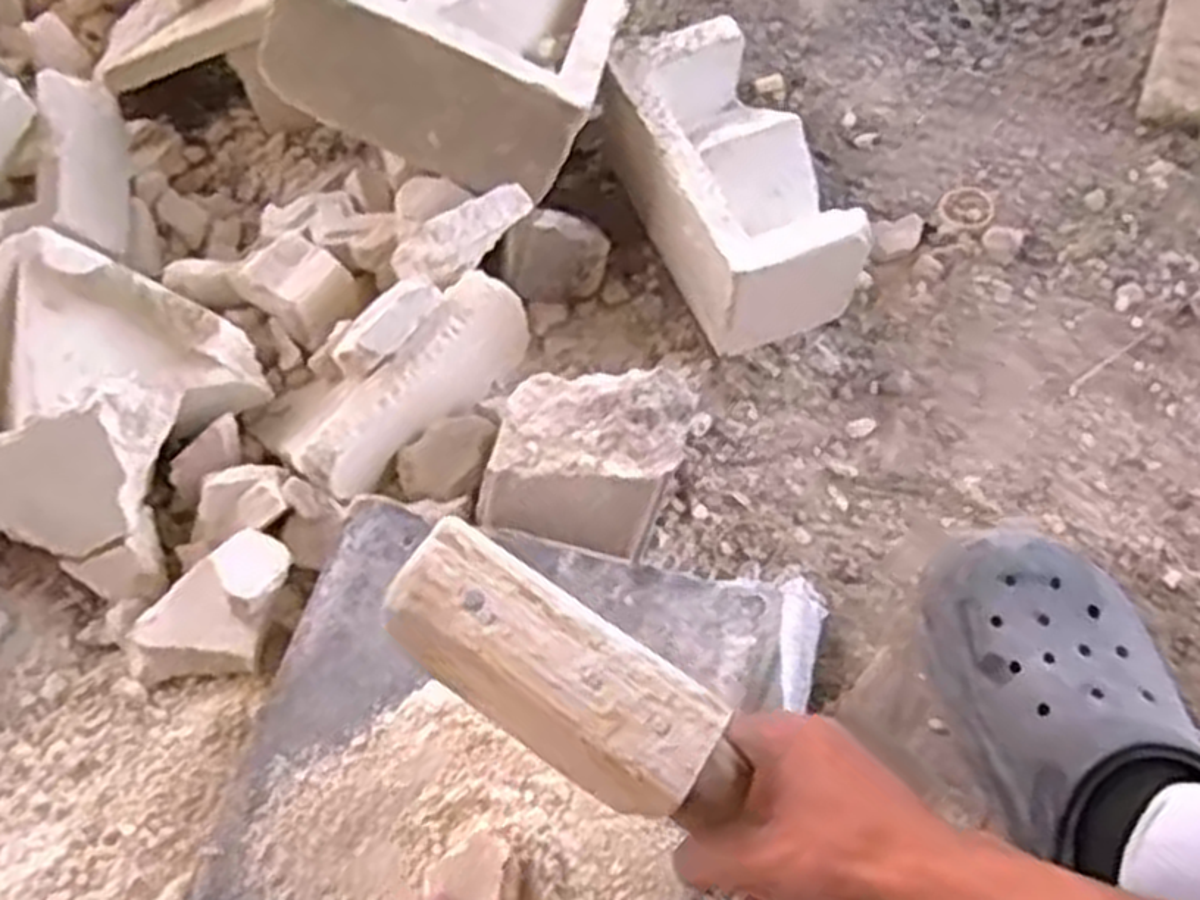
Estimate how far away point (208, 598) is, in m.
0.65
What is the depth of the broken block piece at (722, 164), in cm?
79.4
